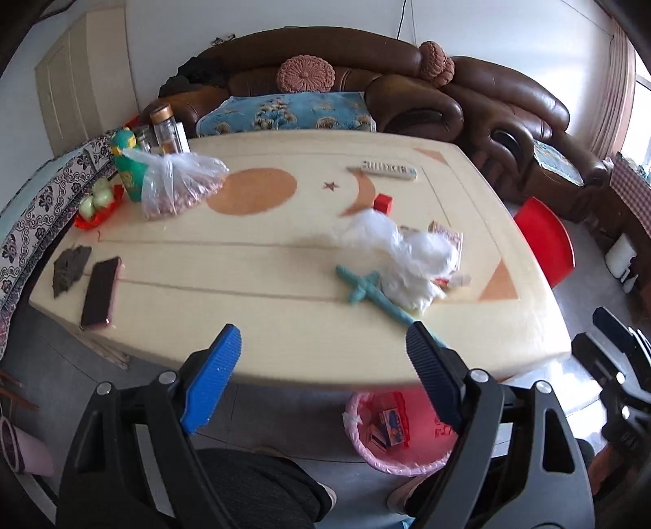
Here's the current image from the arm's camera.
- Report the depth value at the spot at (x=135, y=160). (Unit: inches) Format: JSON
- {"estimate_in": 16.8}
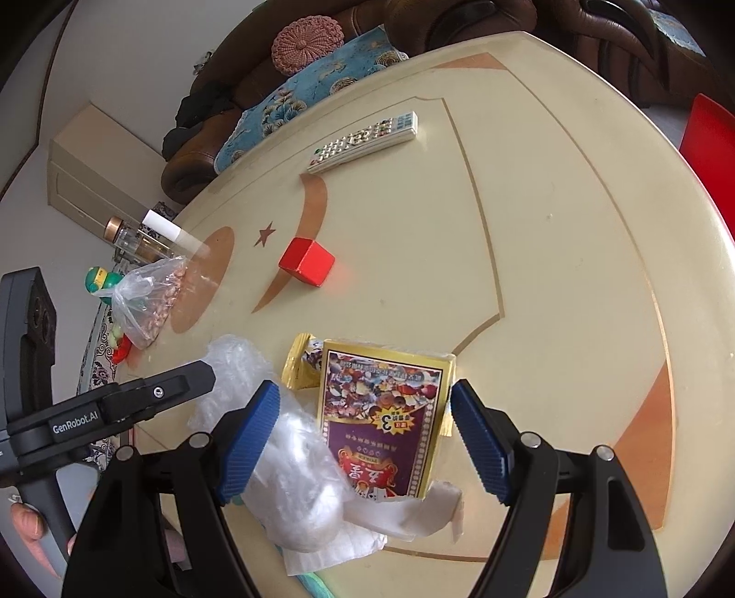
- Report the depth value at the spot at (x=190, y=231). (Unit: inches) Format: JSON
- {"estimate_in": 22.4}
